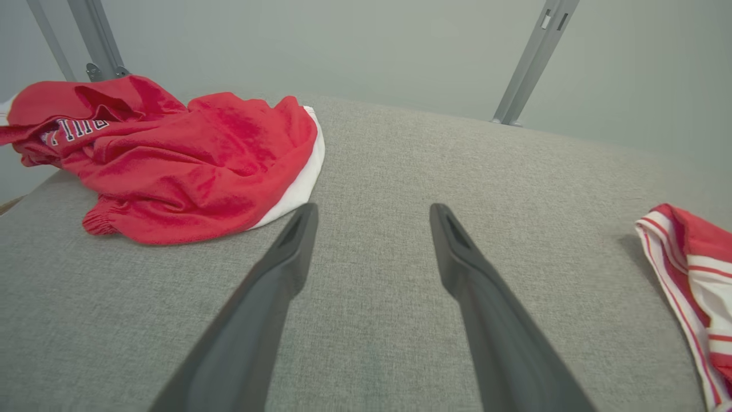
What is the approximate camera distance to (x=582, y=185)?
1.021 feet

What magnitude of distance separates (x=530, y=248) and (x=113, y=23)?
3.104 feet

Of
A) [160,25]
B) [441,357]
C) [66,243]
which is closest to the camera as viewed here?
[441,357]

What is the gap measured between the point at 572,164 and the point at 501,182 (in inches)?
5.32

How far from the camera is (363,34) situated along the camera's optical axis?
626 mm

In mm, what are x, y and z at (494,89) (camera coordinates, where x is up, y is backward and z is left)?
(272, -696, -325)

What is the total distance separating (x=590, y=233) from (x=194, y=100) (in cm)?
39.5

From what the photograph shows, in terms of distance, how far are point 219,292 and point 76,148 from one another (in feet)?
0.592

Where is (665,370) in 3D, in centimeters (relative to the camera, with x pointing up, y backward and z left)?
(-11.7, -17.4, -20.2)

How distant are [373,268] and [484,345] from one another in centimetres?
14.1

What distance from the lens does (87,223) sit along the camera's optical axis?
18.6cm

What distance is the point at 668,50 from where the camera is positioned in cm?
61.1

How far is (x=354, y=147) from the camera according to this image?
1.006ft

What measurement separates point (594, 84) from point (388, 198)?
0.757 meters

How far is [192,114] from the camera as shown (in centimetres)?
23.7

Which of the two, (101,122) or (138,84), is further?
(138,84)

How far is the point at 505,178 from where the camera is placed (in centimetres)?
30.0

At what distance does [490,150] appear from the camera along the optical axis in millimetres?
343

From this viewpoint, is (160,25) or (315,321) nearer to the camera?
(315,321)

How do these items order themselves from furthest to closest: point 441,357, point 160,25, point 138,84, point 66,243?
point 160,25, point 138,84, point 66,243, point 441,357

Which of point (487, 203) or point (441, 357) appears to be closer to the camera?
point (441, 357)

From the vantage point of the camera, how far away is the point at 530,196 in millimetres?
281

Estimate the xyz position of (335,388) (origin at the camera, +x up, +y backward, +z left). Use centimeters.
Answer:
(-10.6, -15.1, 1.7)
